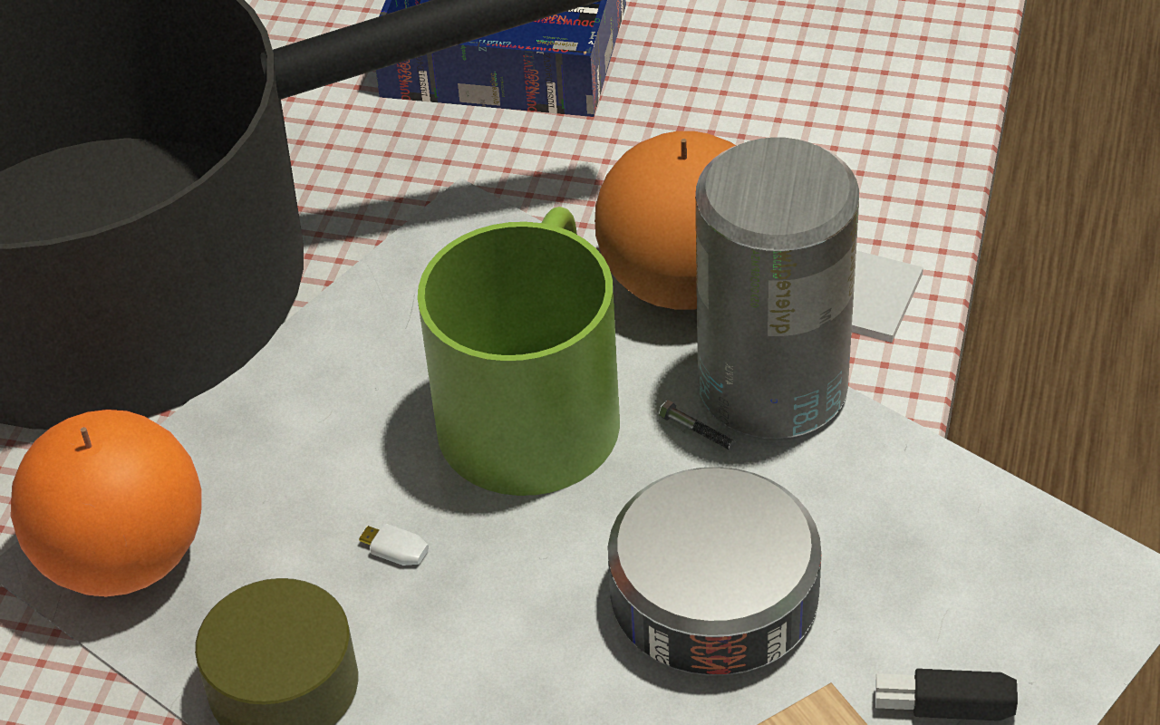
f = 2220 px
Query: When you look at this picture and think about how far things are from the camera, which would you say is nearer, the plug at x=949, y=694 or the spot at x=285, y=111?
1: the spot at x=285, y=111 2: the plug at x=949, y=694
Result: 2
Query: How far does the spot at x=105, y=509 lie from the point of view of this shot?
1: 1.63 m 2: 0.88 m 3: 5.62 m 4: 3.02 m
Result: 2
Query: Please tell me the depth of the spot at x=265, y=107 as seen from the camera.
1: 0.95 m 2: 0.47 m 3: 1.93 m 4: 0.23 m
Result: 1
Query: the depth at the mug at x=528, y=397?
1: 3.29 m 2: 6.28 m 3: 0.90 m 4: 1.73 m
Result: 3
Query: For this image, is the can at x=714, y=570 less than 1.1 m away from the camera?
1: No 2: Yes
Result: 2
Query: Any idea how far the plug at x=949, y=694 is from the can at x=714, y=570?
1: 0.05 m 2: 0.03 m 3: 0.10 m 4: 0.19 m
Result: 3
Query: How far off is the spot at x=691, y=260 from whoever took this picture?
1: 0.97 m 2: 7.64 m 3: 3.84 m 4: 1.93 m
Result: 1
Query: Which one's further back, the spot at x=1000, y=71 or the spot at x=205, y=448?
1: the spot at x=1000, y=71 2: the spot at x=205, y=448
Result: 1
